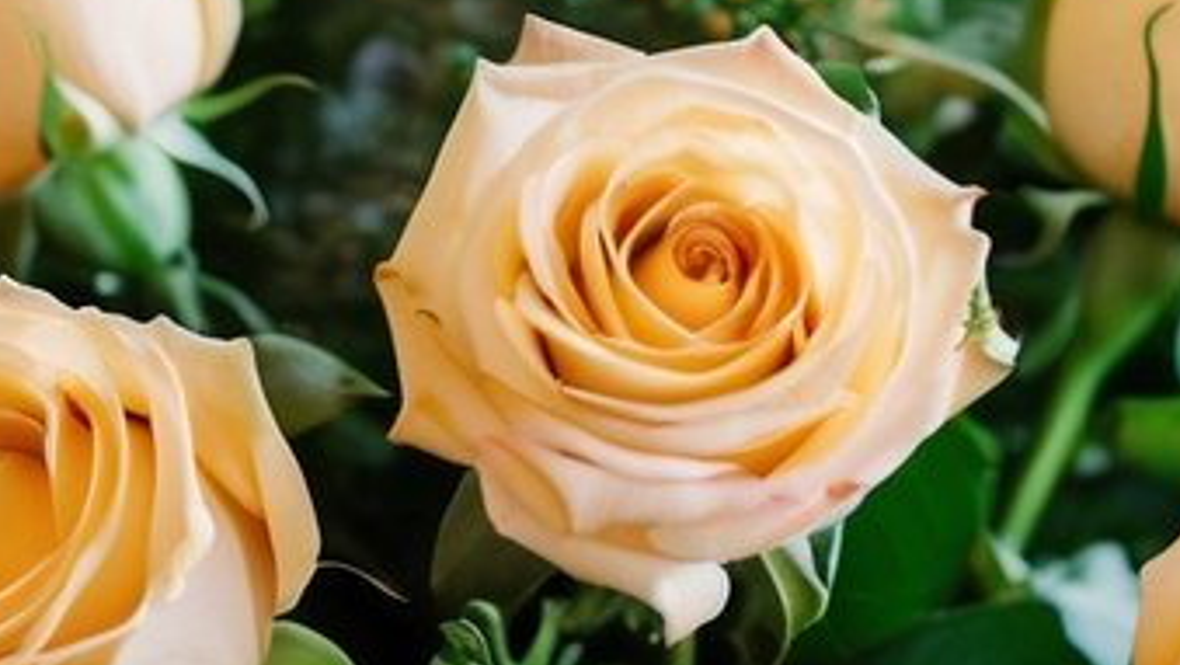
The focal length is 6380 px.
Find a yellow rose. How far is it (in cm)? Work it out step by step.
Position in the image: (677, 308)
Opposite edges: (381, 287), (1000, 332)
Size in the image = √((1000 − 381)² + (332 − 287)²) = 621 px
Physical size ≈ 6.6 cm
Depth = focal length × physical size ÷ size in the image = 6380 × 6.6 ÷ 621 = 67.8 cm
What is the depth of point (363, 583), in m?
0.742
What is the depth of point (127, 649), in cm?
67.9
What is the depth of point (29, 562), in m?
0.692
